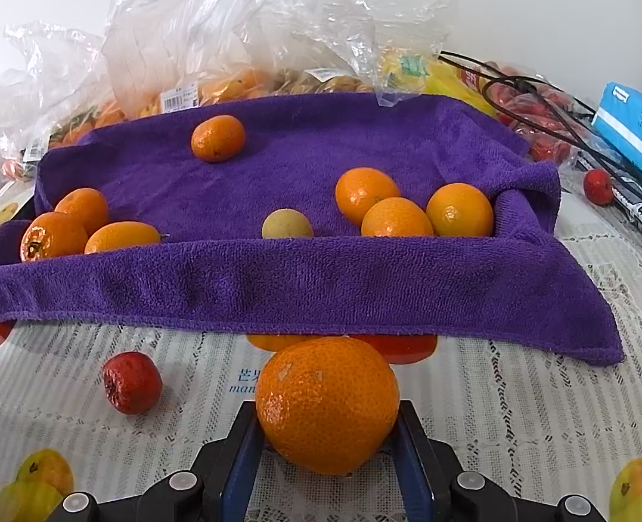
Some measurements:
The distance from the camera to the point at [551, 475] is 3.6 inches.
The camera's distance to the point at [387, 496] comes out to 3.8 inches.
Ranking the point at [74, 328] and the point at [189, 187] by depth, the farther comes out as the point at [189, 187].
